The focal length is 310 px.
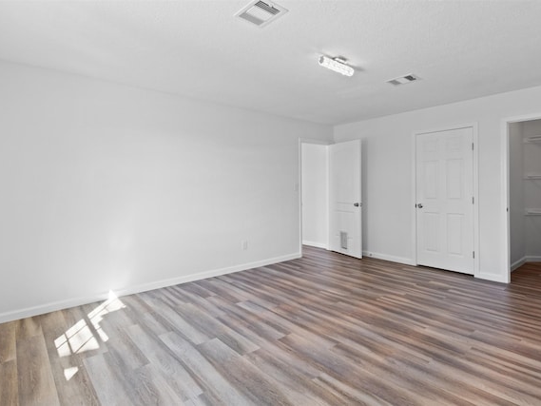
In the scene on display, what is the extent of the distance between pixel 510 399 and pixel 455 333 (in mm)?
880

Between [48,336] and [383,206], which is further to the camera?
[383,206]

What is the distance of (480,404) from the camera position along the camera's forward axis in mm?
1836

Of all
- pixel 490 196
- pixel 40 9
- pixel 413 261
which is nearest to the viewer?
pixel 40 9

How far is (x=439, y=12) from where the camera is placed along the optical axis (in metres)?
2.25

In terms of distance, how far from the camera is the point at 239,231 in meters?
4.80

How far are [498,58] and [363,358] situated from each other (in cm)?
305

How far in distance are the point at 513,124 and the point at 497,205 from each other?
157cm

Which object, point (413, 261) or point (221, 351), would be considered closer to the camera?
point (221, 351)

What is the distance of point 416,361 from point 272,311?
1399 millimetres

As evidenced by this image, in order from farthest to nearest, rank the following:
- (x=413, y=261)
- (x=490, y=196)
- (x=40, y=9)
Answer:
(x=413, y=261) > (x=490, y=196) > (x=40, y=9)

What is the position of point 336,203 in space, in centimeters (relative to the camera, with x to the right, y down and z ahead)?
(127, 0, 608)

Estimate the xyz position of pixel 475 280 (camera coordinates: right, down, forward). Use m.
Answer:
(2.80, 1.07, 4.32)

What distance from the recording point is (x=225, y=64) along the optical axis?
10.1ft

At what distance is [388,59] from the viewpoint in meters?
3.02

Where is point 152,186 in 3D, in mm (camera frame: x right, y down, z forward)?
(-1493, -204, 3864)

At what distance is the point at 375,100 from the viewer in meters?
4.44

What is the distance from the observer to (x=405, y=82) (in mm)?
3705

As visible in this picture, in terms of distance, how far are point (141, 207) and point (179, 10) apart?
92.1 inches

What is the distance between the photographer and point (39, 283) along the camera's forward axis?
3.09 meters

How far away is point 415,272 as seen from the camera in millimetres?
4729

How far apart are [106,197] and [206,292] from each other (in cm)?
163

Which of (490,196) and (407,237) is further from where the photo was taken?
(407,237)
